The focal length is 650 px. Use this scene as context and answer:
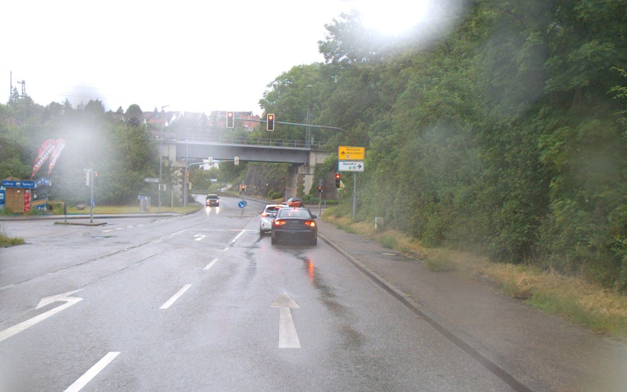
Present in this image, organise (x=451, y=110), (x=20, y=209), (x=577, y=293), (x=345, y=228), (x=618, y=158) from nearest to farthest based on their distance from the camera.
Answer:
1. (x=577, y=293)
2. (x=618, y=158)
3. (x=451, y=110)
4. (x=345, y=228)
5. (x=20, y=209)

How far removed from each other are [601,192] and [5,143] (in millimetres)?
19029

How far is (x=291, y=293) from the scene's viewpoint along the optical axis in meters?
11.6

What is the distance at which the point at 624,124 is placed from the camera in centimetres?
1256

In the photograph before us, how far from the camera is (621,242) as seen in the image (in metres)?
10.4

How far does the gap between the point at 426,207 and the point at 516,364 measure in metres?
17.7

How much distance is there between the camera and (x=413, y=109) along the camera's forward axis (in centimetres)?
2556

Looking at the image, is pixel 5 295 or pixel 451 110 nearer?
pixel 5 295

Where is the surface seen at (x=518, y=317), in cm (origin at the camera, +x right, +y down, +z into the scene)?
(287, 163, 919)

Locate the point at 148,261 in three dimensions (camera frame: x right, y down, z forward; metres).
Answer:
(-4.37, 1.66, 17.13)

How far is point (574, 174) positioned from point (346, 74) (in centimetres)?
4024

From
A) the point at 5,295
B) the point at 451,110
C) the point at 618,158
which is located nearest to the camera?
the point at 5,295

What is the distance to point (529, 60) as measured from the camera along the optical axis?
1291 centimetres

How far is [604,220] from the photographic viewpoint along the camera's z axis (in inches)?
453

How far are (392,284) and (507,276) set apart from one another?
99.6 inches

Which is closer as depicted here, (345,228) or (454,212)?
(454,212)

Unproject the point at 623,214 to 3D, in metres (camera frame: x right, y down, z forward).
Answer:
(4.77, 0.27, 10.16)

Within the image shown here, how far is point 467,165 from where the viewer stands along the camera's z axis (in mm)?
17760

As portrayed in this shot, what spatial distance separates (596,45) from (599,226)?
298 centimetres

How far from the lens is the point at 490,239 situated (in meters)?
16.2

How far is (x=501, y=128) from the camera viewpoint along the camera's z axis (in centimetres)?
1604

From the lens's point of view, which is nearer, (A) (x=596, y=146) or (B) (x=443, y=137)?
(A) (x=596, y=146)

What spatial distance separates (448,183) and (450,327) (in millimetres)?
12821
